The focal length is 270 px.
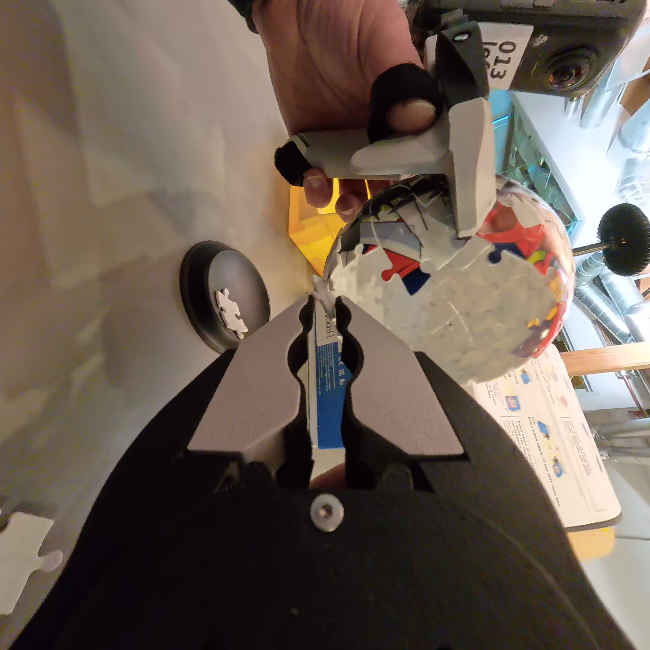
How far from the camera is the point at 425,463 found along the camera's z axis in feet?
0.203

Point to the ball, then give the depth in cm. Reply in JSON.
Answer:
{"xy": [492, 281], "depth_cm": 11.5}

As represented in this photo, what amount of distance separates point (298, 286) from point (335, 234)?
0.077 metres

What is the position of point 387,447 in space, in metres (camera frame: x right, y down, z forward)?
(0.015, 0.029, 0.065)

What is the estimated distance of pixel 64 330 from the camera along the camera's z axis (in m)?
0.113

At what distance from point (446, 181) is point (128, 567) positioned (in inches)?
6.14

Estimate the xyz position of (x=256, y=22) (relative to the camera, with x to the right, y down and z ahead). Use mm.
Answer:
(-42, -184, 165)

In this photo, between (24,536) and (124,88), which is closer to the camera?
(24,536)

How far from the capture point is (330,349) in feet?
1.007

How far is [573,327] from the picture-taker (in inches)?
133.63

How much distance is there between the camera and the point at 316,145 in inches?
7.27

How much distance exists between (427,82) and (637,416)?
4659 millimetres

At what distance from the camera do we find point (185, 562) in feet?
0.143

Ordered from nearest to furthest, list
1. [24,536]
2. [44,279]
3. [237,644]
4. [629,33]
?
[237,644] → [24,536] → [44,279] → [629,33]

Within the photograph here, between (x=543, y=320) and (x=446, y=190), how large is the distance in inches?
2.77

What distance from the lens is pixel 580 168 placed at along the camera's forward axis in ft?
9.642

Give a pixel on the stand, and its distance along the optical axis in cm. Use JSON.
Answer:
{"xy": [197, 281], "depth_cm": 17.7}

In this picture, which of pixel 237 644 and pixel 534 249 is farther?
pixel 534 249

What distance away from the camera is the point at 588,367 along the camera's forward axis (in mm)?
2253
